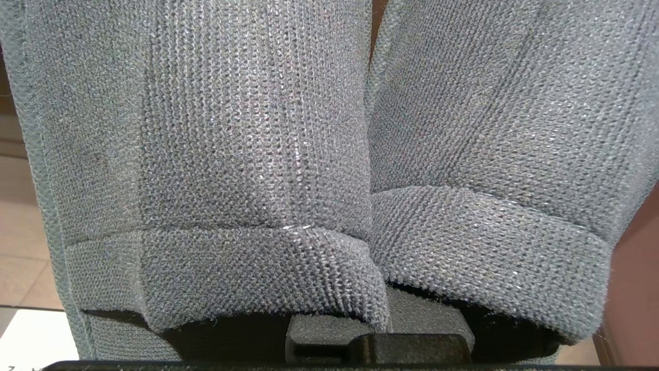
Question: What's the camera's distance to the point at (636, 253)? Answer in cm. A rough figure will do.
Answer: I'd say 65 cm.

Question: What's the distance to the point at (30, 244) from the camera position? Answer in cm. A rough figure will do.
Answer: Maybe 72 cm.

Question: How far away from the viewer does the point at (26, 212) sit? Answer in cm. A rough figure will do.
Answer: 76 cm from the camera.

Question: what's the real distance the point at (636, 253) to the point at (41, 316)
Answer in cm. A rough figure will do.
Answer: It comes to 100 cm.

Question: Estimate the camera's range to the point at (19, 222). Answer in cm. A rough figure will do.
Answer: 75 cm, roughly.

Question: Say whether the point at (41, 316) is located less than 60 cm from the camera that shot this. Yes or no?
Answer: yes

